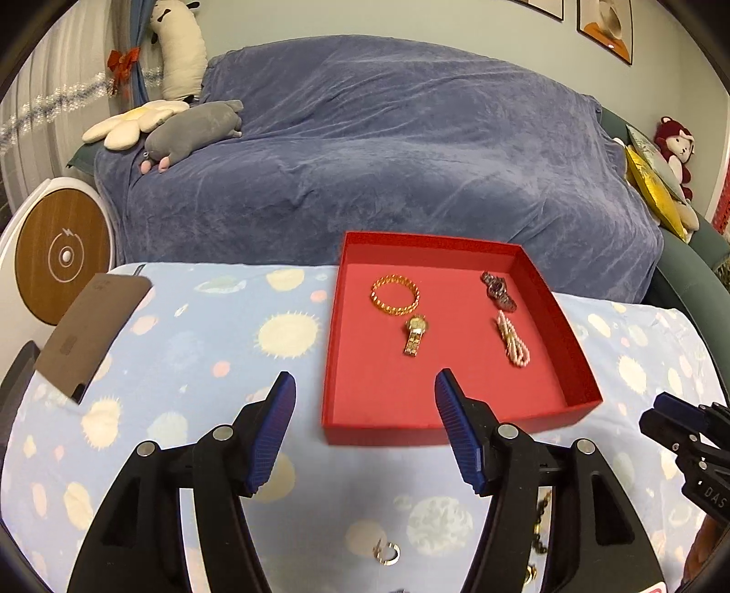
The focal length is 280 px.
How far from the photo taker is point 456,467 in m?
0.192

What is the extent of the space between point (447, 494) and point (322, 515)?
9.5 centimetres

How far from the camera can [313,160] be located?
0.714m

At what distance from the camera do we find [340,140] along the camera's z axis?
0.849m

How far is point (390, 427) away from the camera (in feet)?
0.559

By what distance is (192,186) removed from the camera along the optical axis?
26.83 inches

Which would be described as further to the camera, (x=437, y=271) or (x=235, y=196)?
(x=235, y=196)

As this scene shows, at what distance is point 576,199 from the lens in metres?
0.689

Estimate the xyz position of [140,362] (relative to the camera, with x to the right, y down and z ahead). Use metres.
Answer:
(-0.251, 0.062, 0.235)

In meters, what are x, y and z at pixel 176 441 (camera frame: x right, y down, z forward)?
(-0.166, 0.119, 0.186)

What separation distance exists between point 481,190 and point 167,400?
0.788 m

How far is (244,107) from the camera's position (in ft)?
3.144

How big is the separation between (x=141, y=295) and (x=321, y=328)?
269mm

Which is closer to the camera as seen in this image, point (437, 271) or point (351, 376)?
point (351, 376)

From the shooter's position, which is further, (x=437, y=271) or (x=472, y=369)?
(x=437, y=271)

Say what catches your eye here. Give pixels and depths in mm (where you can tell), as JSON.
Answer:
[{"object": "pearl bracelet", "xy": [513, 340]}, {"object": "red tray", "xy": [562, 319], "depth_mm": 248}, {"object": "gold bangle", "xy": [394, 295]}, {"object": "small gold ring", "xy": [387, 552]}, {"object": "gold watch", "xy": [415, 335], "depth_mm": 278}, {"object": "blue-grey throw", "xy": [388, 159], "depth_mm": 701}]

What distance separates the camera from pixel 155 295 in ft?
1.012

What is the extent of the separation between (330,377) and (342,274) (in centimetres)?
13.4
